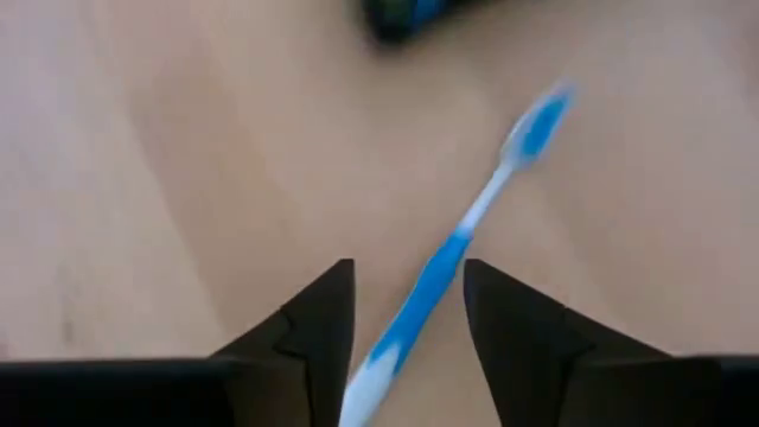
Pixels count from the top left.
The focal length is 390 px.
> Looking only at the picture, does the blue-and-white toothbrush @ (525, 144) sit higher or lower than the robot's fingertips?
Higher
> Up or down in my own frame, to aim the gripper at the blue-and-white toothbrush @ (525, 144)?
Up
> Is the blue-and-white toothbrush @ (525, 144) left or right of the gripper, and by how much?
Right by 50 mm
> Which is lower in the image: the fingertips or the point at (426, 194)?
The fingertips
